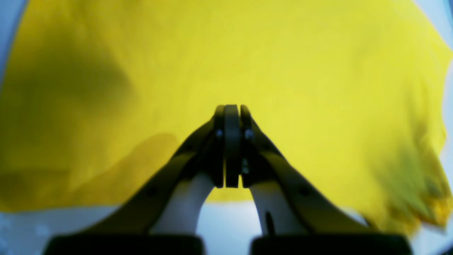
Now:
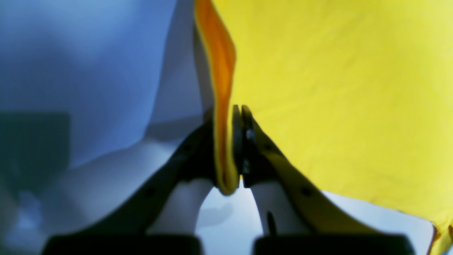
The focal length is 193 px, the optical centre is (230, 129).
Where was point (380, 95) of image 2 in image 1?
hidden
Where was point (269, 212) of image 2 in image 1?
on the gripper
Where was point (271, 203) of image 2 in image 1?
on the gripper
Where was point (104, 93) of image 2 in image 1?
out of view
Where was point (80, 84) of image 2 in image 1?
out of view
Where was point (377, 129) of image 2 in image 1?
hidden
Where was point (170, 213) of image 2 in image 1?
on the gripper
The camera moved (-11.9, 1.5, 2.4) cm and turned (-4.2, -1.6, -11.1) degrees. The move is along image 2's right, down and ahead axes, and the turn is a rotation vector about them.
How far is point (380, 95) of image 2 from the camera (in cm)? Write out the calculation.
Same point in image 1: hidden, so can't triangulate
Depth ≈ 15.4 cm
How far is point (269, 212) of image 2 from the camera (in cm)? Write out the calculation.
Same point in image 1: it moves with the camera, so can't triangulate
Depth ≈ 7.9 cm
